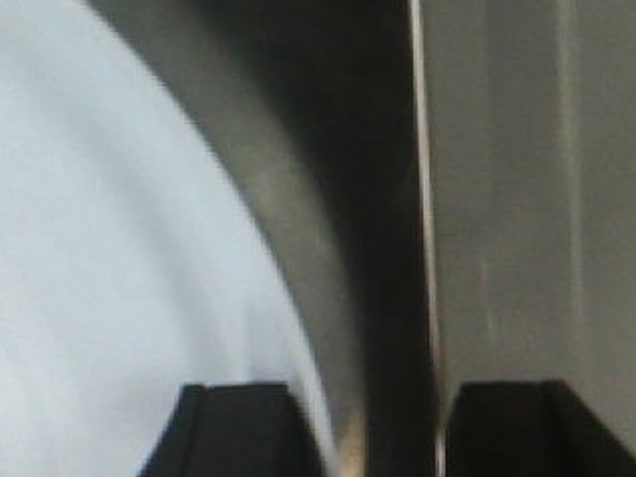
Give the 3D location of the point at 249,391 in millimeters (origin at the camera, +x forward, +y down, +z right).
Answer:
(112, 17, -7)

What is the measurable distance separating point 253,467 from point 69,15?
0.183 feet

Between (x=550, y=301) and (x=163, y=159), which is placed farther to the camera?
(x=550, y=301)

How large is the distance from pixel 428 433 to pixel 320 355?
0.062 feet

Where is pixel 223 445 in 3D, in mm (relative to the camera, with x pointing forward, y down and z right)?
(101, 21, -9)

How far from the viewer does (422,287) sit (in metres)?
0.127

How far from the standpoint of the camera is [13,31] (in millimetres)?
119

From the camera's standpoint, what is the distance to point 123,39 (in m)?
0.119

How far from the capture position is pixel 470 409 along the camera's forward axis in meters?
0.105

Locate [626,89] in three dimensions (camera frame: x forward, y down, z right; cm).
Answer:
(85.2, -13.1, 27.0)

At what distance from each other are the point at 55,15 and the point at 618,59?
0.799 metres

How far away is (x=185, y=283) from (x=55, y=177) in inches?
0.89

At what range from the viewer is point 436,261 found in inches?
5.00

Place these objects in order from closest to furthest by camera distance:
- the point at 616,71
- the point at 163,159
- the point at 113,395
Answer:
the point at 163,159
the point at 113,395
the point at 616,71

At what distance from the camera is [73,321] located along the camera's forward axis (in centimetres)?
13.9

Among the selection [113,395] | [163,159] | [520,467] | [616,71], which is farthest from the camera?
[616,71]

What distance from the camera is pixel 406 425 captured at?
13.2 cm

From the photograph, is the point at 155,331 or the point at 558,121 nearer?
the point at 155,331

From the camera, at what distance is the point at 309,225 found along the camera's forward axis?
0.417ft

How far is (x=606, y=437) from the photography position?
98mm

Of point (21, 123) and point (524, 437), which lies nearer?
point (524, 437)

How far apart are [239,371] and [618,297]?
0.804m

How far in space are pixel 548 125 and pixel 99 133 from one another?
2.570 ft
